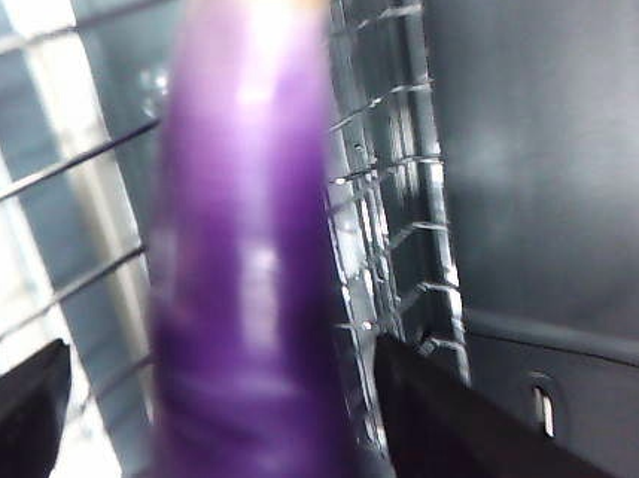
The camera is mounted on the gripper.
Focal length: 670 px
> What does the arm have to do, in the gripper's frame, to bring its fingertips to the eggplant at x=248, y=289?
Right 0.3 cm, up 2.3 cm, back 1.5 cm.
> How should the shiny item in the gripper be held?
Grip it gently but steadily around its middle, since its smooth surface could slip or bruise.
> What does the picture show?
A blurry close-up of a glossy purple object, likely an eggplant, in front of a metal wire rack with dark gripper fingers at the edges.
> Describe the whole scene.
A shiny purple object that looks like an eggplant fills the middle of the view, paler towards the top and blurred. Behind it are metal wire racks or baskets, with a plain dark grey panel on the right. Dark, out-of-focus gripper fingers show at the lower left and lower right.
